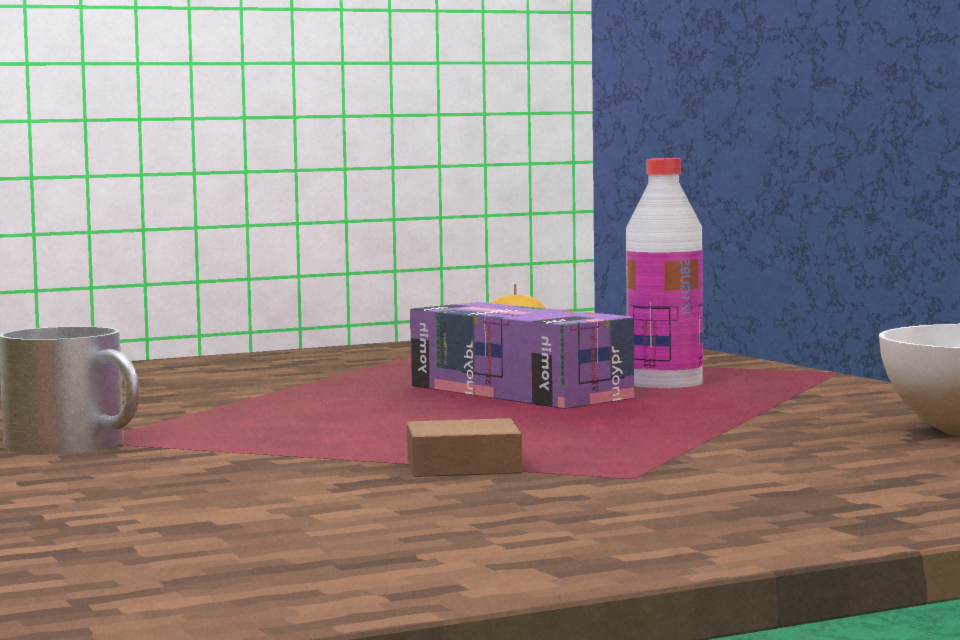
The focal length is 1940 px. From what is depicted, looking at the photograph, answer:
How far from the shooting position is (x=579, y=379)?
157.0 centimetres

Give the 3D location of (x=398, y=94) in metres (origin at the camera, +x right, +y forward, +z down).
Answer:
(-0.085, 2.032, -0.236)

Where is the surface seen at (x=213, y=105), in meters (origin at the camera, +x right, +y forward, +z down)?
(-0.266, 1.942, -0.214)

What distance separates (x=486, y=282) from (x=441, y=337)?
431 mm

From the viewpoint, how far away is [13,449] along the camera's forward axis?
4.594 ft

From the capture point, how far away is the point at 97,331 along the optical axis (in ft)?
4.782

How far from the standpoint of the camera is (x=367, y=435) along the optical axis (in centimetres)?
144.7

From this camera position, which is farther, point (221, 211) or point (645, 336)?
point (221, 211)

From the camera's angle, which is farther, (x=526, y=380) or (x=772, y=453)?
(x=526, y=380)

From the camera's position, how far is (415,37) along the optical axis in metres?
2.035

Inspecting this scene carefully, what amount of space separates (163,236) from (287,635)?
1088 millimetres

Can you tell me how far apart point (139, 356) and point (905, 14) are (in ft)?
12.583

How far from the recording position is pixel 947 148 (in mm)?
5264

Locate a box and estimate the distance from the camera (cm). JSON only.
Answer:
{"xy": [464, 447], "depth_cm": 127.7}

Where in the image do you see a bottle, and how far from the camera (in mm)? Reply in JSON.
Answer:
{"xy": [665, 282], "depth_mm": 1664}

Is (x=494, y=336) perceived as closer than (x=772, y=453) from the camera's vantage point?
No

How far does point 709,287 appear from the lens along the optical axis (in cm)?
605.0

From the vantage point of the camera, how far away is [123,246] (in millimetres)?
1912

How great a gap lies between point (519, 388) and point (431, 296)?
48.3 centimetres
